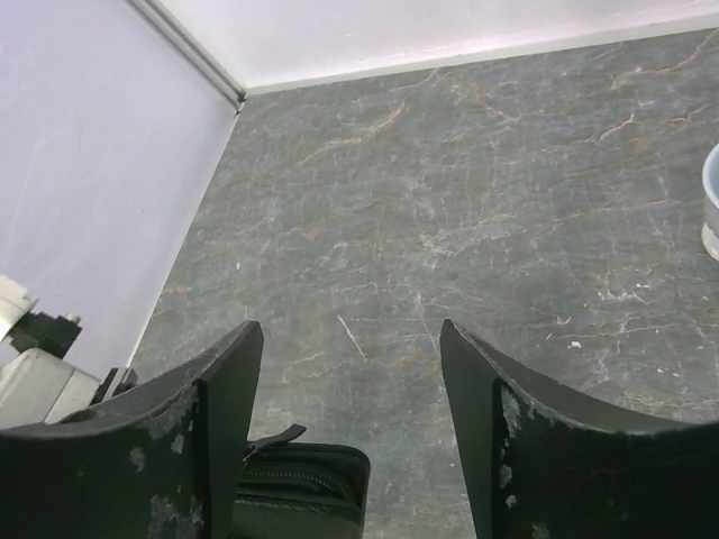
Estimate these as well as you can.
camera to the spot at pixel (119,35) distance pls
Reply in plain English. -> It's roughly 67.6 cm from the lens.
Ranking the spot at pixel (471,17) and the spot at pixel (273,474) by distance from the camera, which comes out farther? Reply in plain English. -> My answer is the spot at pixel (471,17).
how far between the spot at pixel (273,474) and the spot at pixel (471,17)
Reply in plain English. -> Roughly 58.1 cm.
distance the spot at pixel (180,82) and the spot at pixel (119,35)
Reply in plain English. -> Around 11.5 cm.
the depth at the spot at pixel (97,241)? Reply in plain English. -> Maybe 68.4 cm.
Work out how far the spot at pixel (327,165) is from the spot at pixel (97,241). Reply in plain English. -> 38.4 cm
